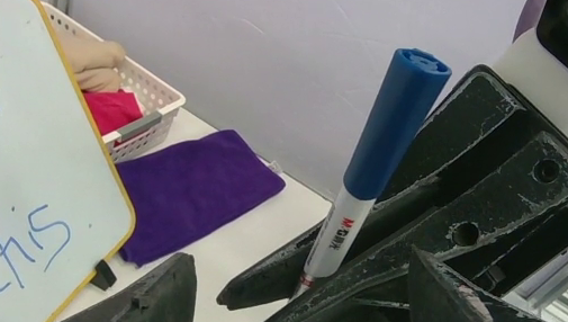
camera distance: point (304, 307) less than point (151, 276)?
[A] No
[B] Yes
[A]
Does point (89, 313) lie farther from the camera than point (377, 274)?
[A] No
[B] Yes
[A]
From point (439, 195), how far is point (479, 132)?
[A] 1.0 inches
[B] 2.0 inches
[A]
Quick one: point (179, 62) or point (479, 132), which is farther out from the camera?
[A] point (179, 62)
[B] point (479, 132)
[A]
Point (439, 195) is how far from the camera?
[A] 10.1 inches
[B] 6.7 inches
[B]
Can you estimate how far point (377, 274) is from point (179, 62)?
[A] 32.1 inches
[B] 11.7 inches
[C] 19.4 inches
[A]
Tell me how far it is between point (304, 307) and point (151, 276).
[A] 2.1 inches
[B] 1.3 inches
[A]
